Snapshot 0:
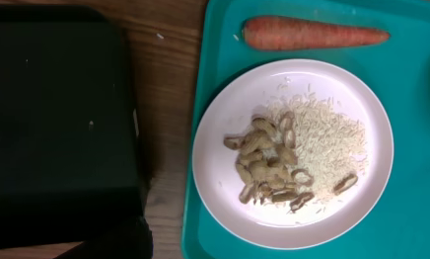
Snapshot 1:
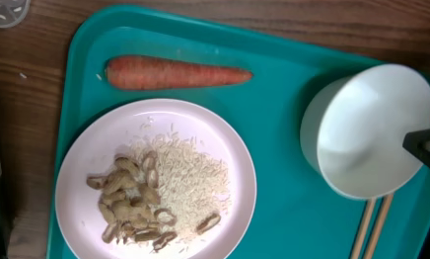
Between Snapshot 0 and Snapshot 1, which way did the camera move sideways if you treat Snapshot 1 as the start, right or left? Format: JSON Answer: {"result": "left"}
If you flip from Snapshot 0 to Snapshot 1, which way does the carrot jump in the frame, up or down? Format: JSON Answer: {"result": "down"}
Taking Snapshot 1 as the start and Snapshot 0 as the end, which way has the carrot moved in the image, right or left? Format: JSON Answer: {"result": "right"}
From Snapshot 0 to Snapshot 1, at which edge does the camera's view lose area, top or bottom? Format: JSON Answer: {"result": "bottom"}
